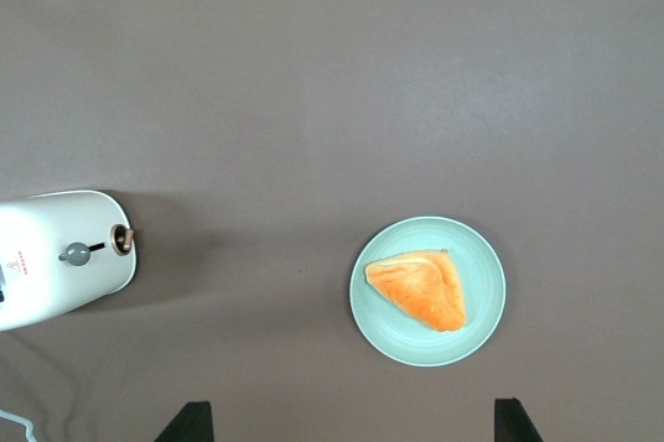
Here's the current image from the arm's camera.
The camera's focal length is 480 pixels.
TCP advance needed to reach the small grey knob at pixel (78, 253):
32.4 centimeters
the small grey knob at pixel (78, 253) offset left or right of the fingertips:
30.5 centimeters left
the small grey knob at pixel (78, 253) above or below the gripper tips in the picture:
above
